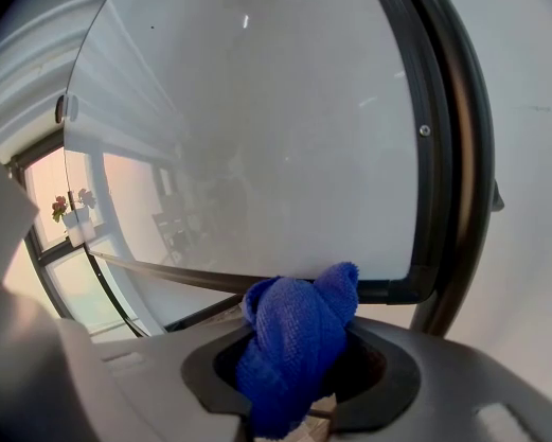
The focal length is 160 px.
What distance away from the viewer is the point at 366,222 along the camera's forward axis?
8.6cm

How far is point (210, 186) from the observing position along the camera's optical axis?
0.399 ft

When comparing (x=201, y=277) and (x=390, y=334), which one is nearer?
(x=390, y=334)

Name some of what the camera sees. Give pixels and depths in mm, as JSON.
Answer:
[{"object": "bunched blue cloth", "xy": [296, 345], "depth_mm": 59}]

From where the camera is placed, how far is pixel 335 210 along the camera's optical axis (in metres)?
0.09

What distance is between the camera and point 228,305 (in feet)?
3.94

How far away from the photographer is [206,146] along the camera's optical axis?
0.11 m

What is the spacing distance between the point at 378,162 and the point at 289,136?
0.172 feet

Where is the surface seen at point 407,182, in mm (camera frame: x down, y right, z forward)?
(-22, 71, 69)

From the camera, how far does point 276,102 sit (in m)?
0.08

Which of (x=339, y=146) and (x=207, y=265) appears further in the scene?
(x=207, y=265)

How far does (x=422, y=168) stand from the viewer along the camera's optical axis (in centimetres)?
6.1

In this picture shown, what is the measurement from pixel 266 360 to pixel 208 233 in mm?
111

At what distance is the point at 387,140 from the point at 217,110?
10.9 cm

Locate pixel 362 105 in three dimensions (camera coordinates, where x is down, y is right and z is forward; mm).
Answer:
(-63, 43, 67)

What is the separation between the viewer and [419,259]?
0.233 feet

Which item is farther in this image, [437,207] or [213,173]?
[213,173]

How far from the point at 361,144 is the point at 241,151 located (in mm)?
74
